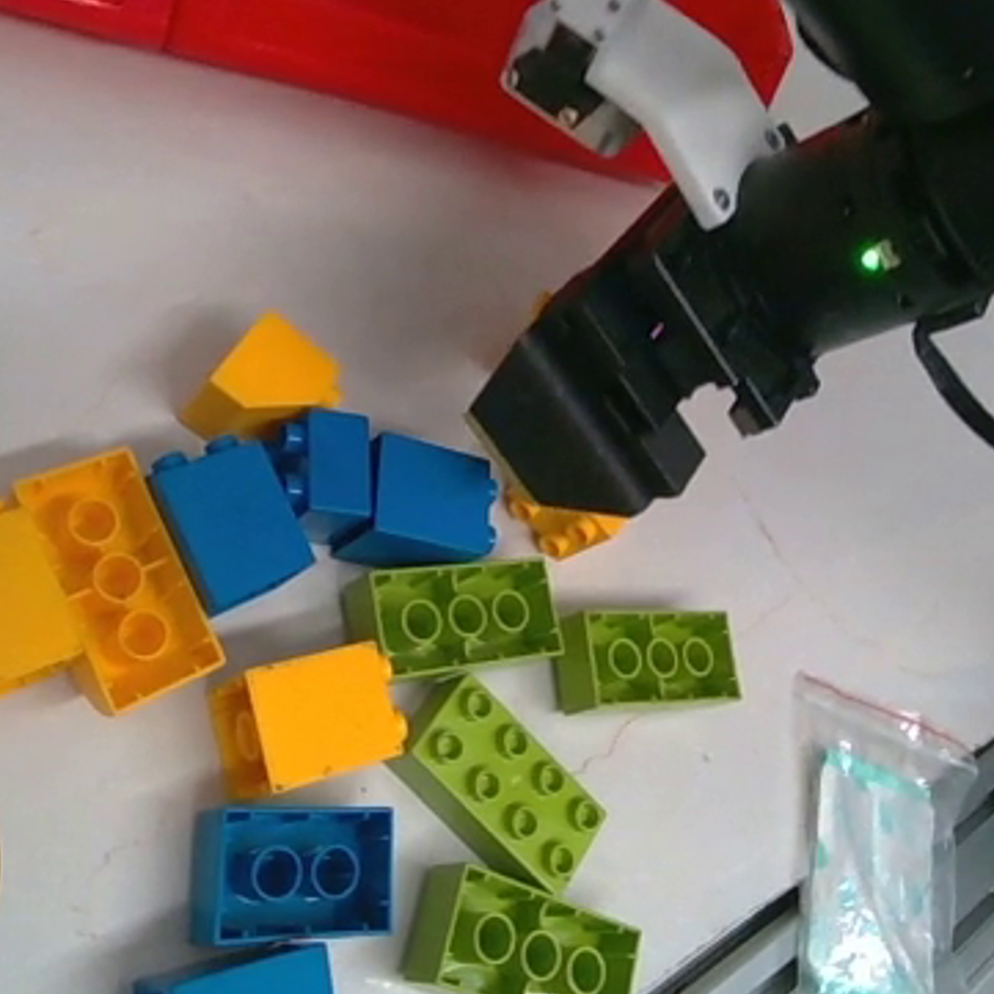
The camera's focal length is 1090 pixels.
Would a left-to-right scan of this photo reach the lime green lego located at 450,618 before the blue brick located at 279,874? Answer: no
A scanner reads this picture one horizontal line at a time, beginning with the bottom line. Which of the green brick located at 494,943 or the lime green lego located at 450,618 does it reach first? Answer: the green brick
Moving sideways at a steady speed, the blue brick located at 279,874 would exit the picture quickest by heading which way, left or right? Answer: left
